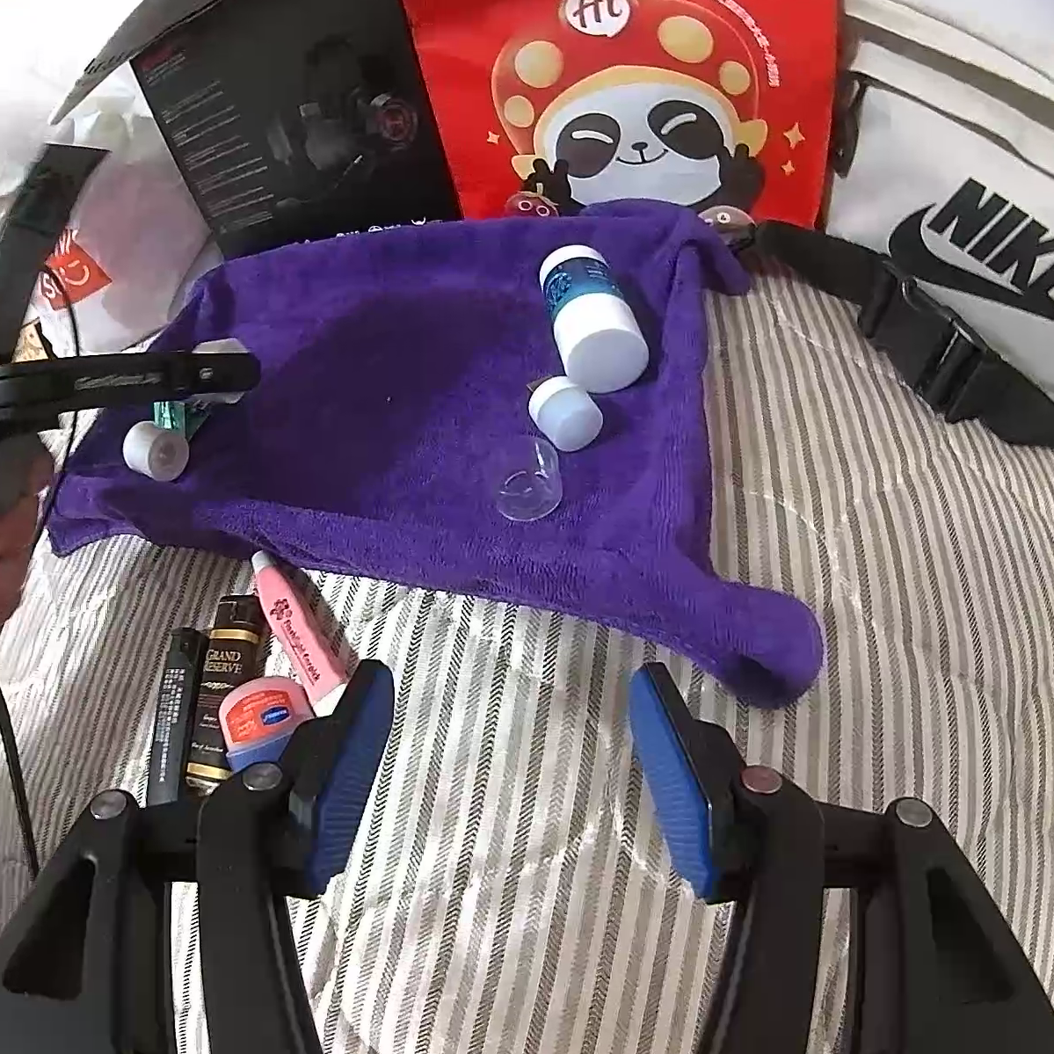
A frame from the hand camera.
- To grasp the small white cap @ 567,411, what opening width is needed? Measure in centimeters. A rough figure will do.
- 3 cm
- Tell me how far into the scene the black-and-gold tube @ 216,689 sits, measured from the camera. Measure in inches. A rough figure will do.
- 7 in
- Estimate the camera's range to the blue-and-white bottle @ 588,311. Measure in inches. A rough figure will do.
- 8 in
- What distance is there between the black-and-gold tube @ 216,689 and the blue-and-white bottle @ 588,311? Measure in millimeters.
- 210 mm
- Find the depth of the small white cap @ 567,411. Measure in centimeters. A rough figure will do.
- 20 cm
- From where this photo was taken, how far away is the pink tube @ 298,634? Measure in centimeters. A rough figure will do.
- 18 cm
